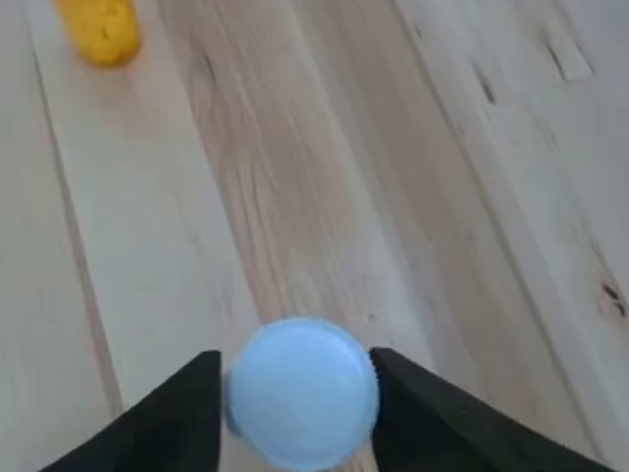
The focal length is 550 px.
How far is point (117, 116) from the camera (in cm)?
17.6
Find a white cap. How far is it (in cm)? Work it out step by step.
Pixel: (304, 398)
Edges: (246, 343), (361, 443)
Size in pixels = √((361 − 246)² + (443 − 343)²) = 152 px
Physical size ≈ 2.6 cm
Distance from the camera = focal length × physical size ÷ size in pixels = 550 × 2.6 ÷ 152 = 9.4 cm
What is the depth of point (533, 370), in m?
0.156
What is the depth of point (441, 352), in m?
0.157
